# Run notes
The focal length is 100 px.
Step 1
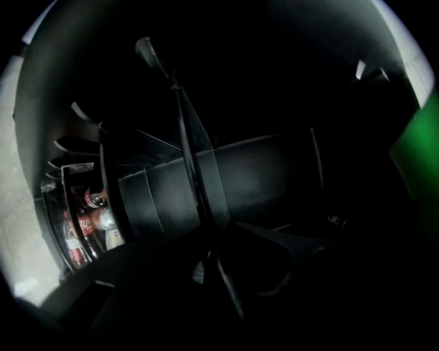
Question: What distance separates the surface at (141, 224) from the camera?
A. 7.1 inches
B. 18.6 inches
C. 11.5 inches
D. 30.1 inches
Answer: C.

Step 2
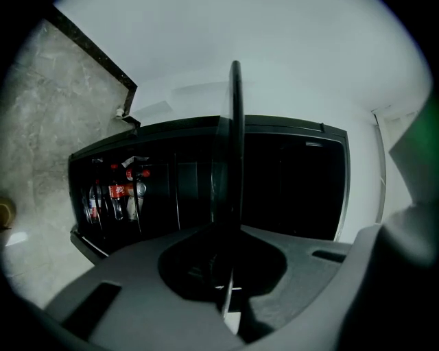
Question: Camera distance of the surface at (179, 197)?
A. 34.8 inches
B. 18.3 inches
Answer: B.

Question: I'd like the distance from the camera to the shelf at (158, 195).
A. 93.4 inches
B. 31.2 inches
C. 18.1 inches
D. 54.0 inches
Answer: C.

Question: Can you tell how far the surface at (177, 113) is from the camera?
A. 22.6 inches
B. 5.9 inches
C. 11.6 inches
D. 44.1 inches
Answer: A.

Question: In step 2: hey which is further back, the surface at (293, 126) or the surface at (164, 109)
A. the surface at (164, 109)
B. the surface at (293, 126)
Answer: A.

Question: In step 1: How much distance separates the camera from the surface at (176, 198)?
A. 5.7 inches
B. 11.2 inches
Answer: B.

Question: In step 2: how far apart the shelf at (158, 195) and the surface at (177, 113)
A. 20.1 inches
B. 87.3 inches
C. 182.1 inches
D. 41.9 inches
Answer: A.

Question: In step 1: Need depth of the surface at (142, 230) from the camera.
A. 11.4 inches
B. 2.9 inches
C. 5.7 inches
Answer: A.

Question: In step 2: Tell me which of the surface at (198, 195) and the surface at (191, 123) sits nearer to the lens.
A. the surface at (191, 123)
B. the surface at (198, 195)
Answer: A.

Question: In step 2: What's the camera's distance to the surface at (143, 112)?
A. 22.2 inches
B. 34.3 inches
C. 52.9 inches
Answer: A.

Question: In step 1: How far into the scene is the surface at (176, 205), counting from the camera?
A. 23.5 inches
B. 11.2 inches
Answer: B.

